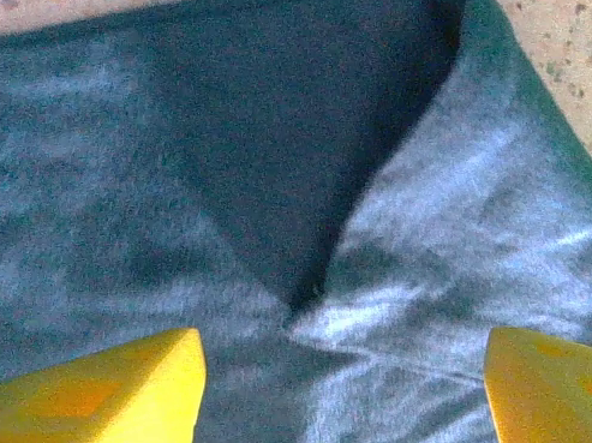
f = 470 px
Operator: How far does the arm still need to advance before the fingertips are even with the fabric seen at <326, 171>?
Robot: 2.6cm.
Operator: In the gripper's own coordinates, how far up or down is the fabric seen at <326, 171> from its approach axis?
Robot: 2.7cm up.
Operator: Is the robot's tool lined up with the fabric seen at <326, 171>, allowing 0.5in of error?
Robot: no
